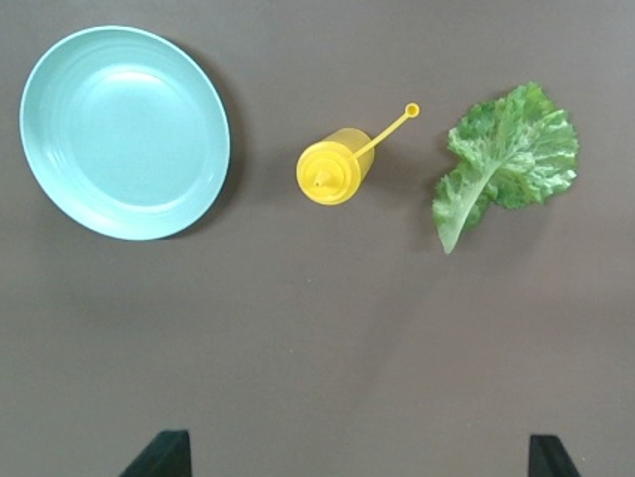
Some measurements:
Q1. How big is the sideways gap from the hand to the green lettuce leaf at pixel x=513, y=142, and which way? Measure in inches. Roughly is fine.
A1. For the green lettuce leaf at pixel x=513, y=142: 5 inches right.

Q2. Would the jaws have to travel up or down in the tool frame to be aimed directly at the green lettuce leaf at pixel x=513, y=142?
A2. For pointing at the green lettuce leaf at pixel x=513, y=142, the required vertical shift in the end effector's frame is up.

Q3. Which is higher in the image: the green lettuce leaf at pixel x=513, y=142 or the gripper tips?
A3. The green lettuce leaf at pixel x=513, y=142 is higher in the image.

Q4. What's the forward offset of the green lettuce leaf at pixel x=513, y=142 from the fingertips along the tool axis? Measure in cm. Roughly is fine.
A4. Approx. 39 centimeters.

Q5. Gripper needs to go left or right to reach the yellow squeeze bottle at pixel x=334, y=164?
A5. It's left for the yellow squeeze bottle at pixel x=334, y=164.

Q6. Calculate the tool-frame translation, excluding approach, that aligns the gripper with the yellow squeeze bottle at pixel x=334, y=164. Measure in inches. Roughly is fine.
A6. The alignment correction needed for the yellow squeeze bottle at pixel x=334, y=164 in the tool frame is 1 inch left and 3 inches up.

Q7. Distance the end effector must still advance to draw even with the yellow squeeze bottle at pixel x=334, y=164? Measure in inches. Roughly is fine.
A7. It's 10 inches.

